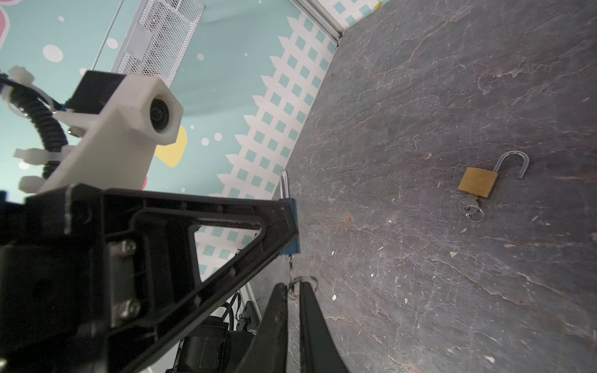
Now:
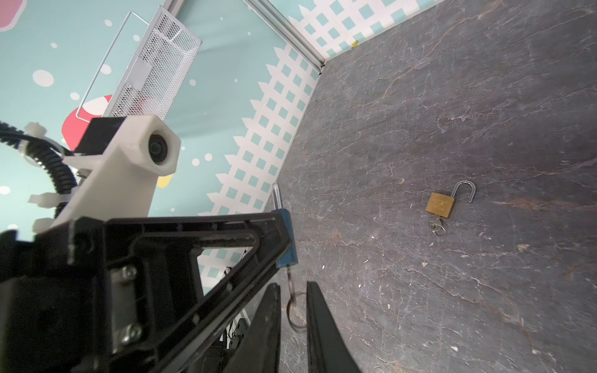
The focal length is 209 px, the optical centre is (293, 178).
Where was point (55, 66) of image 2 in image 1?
[63, 40]
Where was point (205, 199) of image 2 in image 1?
[215, 180]
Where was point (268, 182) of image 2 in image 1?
[280, 164]
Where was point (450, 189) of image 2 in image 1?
[492, 163]
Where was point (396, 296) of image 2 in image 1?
[416, 289]
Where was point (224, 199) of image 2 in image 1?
[235, 181]
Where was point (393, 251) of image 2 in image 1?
[414, 238]
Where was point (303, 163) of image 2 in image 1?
[316, 142]
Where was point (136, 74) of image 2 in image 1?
[136, 43]
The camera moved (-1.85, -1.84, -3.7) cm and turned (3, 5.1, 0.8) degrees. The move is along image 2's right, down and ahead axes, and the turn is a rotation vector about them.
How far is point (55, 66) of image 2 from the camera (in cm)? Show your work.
Same point in image 1: (63, 40)
Lens distortion: small, but non-square pixels can throw off triangulation
Estimated depth ≈ 44.0 cm
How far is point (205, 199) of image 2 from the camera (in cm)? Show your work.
Same point in image 1: (215, 180)
Lens distortion: small
Without the rotation = (215, 180) rotated by (-3, -5.1, -0.8) degrees = (193, 193)
Disparity in x = 193 - 205 = -12 px
Pixels from centre = 193 - 293 = -100 px
Depth = (focal length · move right - pixels from centre · move ahead) / disparity = (209 · (-1.85) - (-100) · (-3.7)) / (-12) = (-386.65 - 370) / (-12) = -756.65 / (-12) = 63.1 cm
